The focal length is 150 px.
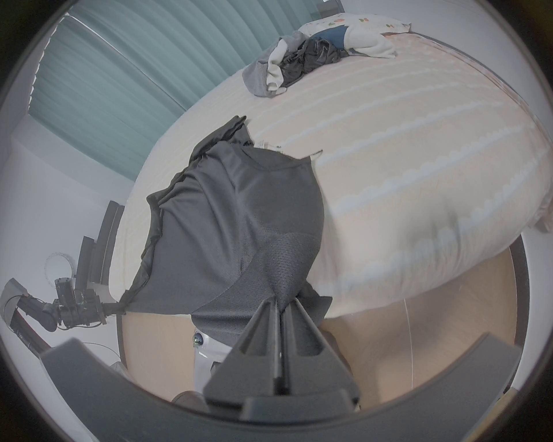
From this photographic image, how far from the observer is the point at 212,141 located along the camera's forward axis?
0.330m

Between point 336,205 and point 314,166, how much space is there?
6.8cm

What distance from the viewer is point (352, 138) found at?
0.186 m

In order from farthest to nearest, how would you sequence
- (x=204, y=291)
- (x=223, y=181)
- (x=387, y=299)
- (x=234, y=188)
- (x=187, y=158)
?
(x=187, y=158), (x=223, y=181), (x=234, y=188), (x=204, y=291), (x=387, y=299)

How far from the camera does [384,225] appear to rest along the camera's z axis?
0.134 meters

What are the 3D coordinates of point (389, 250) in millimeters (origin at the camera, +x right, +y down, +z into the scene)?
(112, 29, 125)

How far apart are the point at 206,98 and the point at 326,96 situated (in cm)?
101.6

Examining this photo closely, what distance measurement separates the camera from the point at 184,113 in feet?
3.340

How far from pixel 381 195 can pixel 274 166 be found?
0.462ft

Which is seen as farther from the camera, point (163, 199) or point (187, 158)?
point (187, 158)

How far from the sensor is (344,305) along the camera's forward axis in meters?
0.139

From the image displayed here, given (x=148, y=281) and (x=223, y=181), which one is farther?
(x=148, y=281)

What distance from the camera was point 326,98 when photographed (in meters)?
0.243

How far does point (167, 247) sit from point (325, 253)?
0.339 metres

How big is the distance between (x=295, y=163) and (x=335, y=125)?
102mm

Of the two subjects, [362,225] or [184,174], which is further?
[184,174]

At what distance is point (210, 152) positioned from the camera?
321 mm

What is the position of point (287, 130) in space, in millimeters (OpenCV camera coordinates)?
(21, -171, 255)

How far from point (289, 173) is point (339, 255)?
0.383 ft

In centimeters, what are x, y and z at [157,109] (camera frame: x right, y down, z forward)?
(-129.8, -122.8, 112.0)

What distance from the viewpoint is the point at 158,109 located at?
112.1cm

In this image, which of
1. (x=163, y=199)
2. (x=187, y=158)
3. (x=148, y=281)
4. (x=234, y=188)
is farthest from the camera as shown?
(x=187, y=158)

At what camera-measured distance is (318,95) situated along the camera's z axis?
0.843 ft
